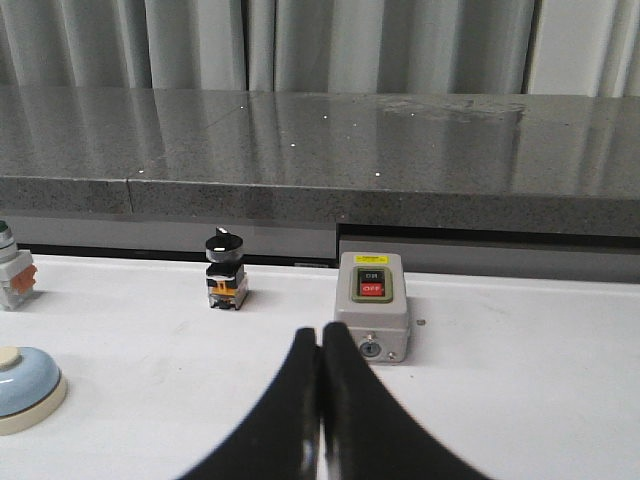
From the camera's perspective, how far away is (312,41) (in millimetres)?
1068

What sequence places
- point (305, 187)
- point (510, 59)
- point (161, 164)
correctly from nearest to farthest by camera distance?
point (305, 187) < point (161, 164) < point (510, 59)

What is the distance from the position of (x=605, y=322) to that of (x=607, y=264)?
8.5 cm

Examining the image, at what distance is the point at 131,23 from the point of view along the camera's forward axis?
1.062 m

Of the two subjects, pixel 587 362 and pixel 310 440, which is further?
pixel 587 362

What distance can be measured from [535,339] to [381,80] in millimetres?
774

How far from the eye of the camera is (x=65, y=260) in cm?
55.7

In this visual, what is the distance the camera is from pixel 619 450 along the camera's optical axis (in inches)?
12.51

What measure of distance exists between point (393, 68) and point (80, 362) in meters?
0.897

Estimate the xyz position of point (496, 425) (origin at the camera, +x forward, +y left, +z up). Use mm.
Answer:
(338, -122, -134)

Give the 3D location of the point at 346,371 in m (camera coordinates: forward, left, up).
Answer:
(0.089, -0.005, -0.026)

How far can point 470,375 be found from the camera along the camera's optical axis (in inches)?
15.12

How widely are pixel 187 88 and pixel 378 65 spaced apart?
43.5cm

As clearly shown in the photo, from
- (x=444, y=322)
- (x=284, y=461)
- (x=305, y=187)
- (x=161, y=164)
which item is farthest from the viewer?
(x=161, y=164)

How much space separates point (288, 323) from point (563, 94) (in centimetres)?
86.3

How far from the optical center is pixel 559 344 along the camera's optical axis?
16.46 inches

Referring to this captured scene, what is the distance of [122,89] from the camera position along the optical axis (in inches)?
42.20

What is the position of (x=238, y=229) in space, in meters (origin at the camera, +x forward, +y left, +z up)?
(0.538, 0.086, -0.001)

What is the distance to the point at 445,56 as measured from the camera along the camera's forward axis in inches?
40.78

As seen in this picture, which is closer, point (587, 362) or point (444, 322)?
point (587, 362)

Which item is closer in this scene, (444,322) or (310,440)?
(310,440)

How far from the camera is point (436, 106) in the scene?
91.2 centimetres

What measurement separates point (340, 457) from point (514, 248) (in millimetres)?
485
